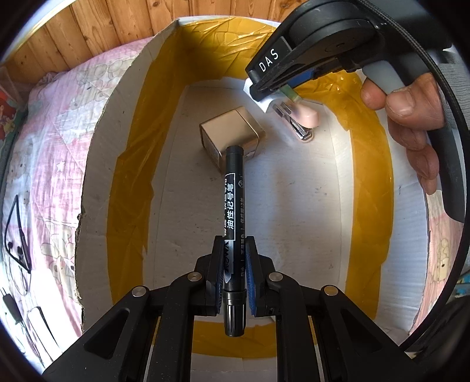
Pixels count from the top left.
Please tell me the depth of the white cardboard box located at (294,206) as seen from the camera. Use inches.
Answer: 7.6 inches from the camera.
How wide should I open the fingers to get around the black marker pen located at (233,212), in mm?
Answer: Best guess: 13 millimetres.
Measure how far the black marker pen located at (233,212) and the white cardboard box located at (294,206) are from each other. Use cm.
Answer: ~10.2 centimetres
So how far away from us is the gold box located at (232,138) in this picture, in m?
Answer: Close to 0.159 metres.
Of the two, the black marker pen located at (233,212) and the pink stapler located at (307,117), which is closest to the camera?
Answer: The black marker pen.
